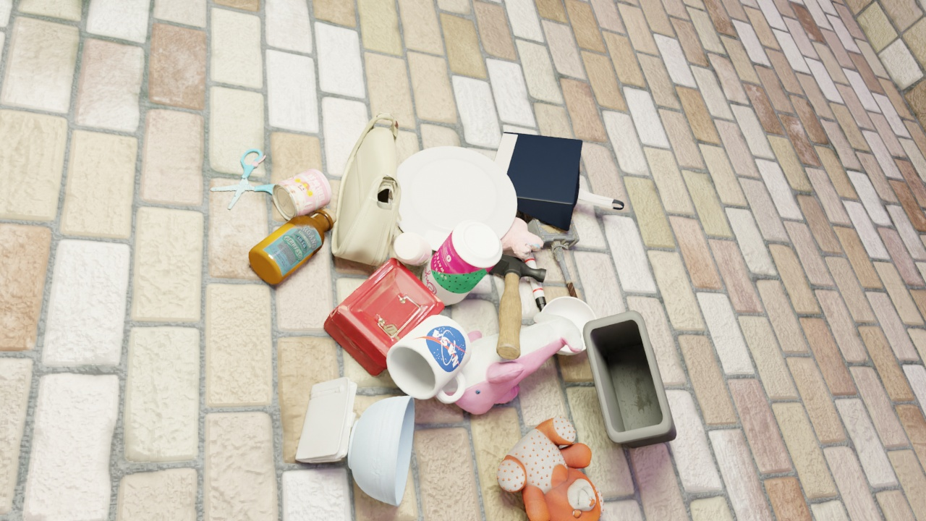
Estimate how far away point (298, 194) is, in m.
1.075
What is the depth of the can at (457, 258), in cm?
110.9
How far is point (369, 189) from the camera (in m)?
1.054
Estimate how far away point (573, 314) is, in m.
1.172
